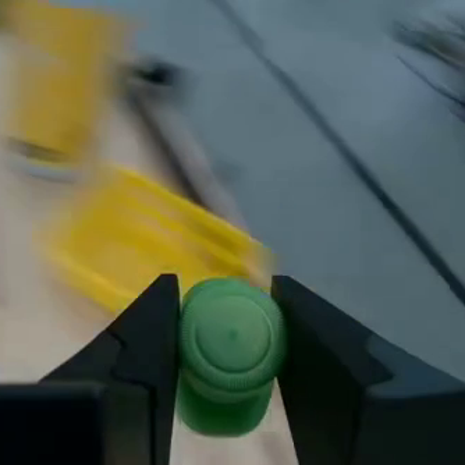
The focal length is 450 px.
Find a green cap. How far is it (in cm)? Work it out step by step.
Position in the image: (230, 323)
Endpoints: (230, 435), (233, 279)
Size in the image = sqrt((233 - 230)^2 + (435 - 279)^2) = 156 px
True size: about 3.2 cm
Depth = focal length * true size / size in the image = 450 * 3.2 / 156 = 9.2 cm
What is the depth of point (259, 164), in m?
1.768
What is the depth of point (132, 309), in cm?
8.5
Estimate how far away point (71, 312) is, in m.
0.374
